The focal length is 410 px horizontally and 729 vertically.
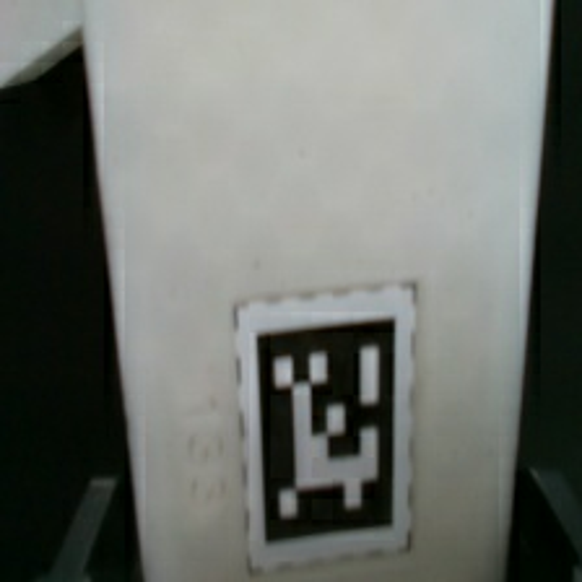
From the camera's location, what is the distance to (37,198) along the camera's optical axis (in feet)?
0.70

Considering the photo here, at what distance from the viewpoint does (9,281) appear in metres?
0.22

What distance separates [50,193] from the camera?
8.33 inches

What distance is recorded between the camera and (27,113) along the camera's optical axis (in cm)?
20.5

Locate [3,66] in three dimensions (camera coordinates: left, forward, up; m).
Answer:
(0.130, 0.183, 0.055)

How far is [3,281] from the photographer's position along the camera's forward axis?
0.22 meters

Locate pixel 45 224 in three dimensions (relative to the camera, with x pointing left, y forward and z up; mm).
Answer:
(129, 214, 18)

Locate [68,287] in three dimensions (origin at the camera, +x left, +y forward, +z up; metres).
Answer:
(0.118, 0.214, 0.000)

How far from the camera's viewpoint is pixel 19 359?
21.6 cm

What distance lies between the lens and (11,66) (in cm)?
18.3

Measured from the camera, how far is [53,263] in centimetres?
21.5

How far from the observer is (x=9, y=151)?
0.21 meters
